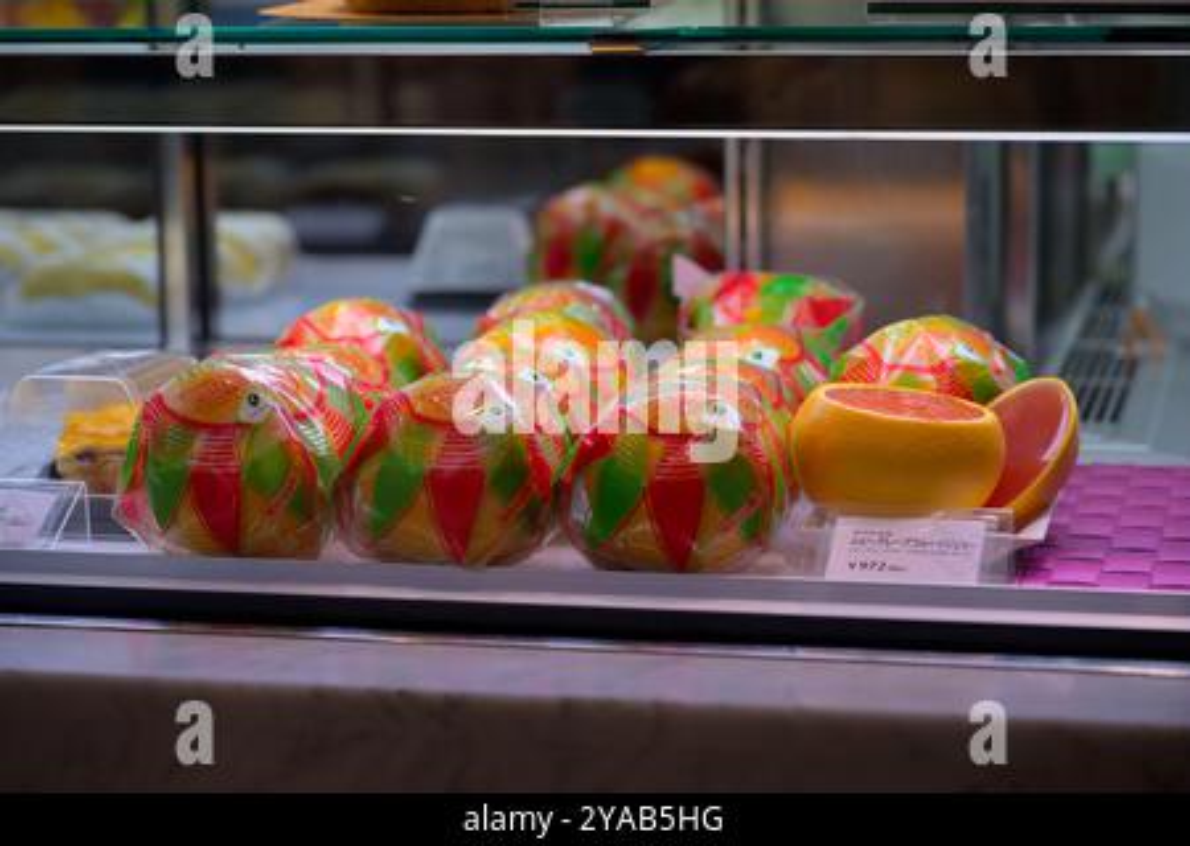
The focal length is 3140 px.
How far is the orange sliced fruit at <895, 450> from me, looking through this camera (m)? 1.46 m
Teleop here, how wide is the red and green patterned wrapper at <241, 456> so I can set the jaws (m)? 0.10 m
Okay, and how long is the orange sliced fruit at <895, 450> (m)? 0.10 m
